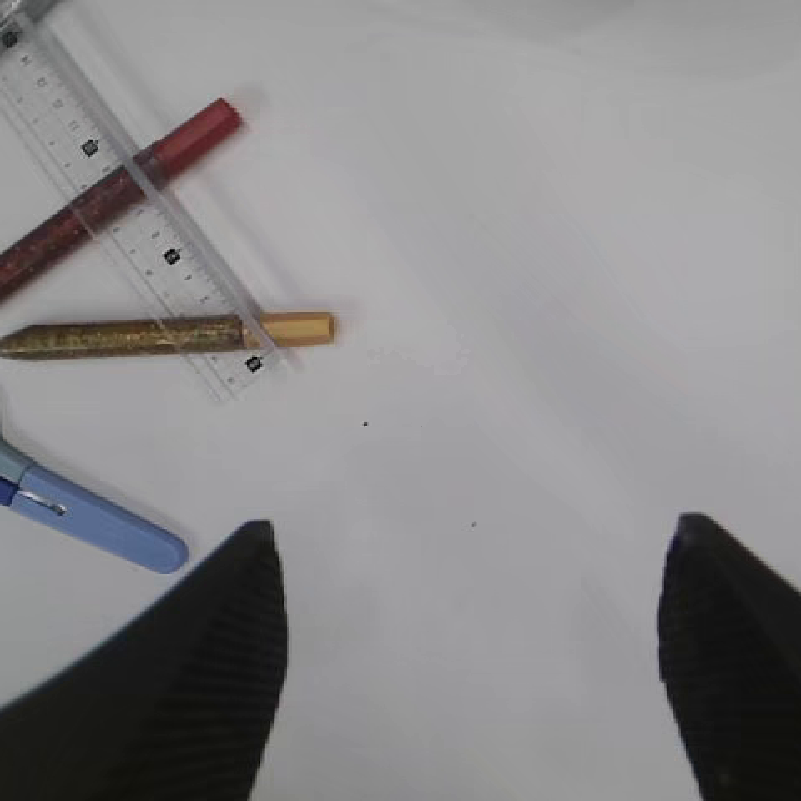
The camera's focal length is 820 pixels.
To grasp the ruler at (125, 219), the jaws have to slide left.
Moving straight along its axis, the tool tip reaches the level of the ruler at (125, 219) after 0.214 metres.
